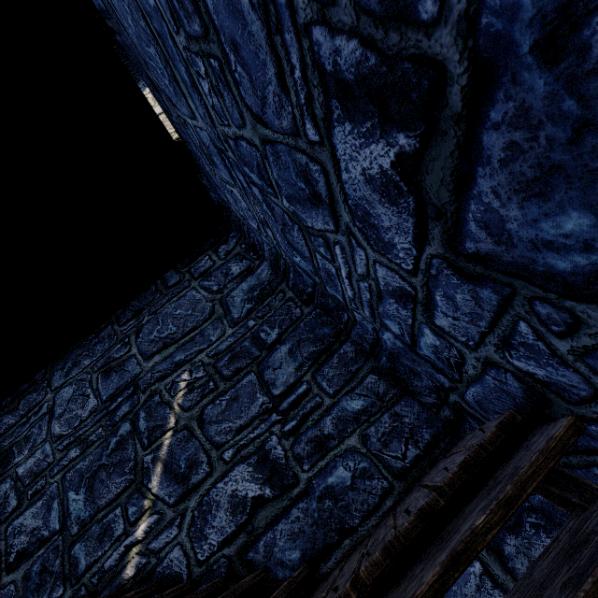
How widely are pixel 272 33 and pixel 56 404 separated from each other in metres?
5.52

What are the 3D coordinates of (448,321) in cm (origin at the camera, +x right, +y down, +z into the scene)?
(87, 13, 174)

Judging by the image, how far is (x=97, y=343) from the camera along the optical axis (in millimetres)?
4906

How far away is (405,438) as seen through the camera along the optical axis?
10.1ft

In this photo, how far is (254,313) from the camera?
4359 millimetres

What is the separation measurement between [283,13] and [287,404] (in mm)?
3381

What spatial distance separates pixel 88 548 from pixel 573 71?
5195 millimetres

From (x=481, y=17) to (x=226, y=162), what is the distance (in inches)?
113

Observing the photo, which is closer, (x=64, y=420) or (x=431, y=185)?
(x=431, y=185)

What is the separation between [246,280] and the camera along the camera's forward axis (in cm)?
471

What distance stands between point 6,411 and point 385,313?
19.7ft

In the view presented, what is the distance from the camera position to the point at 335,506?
294 centimetres

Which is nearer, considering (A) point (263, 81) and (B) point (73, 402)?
(A) point (263, 81)

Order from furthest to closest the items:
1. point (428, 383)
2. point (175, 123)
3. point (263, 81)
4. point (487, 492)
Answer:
1. point (175, 123)
2. point (428, 383)
3. point (263, 81)
4. point (487, 492)

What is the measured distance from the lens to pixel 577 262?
890mm

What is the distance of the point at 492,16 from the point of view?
0.66 metres

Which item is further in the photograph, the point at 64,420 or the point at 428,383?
the point at 64,420

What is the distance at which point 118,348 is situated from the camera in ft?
15.5

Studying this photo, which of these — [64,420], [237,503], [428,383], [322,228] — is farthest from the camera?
[64,420]

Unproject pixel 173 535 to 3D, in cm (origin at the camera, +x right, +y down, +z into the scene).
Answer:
(-135, 254, 320)

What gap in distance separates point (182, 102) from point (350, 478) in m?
4.11

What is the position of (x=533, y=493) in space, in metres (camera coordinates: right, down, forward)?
(1.91, 1.58, 2.43)

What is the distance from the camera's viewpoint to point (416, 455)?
298 cm
